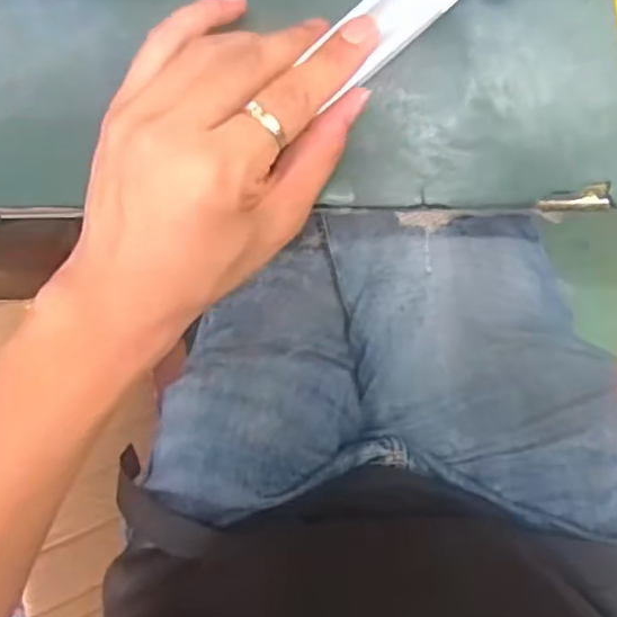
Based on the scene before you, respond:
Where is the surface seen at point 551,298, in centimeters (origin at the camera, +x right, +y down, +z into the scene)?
(15.5, -0.7, 45.9)

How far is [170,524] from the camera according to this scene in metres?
0.47

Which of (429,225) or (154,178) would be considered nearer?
(154,178)

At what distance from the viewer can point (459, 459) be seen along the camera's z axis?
470 millimetres

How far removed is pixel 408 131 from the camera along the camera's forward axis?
0.33 metres

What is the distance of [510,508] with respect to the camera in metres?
0.46

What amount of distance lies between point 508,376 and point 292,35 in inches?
9.89

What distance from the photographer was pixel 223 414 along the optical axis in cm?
46.1

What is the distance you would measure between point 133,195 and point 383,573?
0.24m

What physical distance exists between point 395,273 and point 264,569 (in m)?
0.18

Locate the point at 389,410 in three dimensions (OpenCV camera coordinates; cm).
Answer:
(5.3, 6.6, 48.4)

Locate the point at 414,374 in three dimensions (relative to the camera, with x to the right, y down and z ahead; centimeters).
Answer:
(6.7, 4.0, 45.8)

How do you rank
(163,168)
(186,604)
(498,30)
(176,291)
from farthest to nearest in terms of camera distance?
(186,604), (498,30), (176,291), (163,168)

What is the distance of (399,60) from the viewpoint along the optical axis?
1.034 feet

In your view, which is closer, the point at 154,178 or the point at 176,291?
the point at 154,178

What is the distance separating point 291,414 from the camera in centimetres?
45.7

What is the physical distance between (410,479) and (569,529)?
0.10 metres

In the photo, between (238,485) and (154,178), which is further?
(238,485)

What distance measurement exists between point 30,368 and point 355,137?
0.557ft

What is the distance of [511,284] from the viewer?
446 millimetres

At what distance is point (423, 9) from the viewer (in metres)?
0.28

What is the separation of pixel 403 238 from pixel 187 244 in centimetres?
20.1

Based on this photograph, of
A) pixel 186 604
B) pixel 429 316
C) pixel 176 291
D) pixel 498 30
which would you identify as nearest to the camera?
pixel 176 291
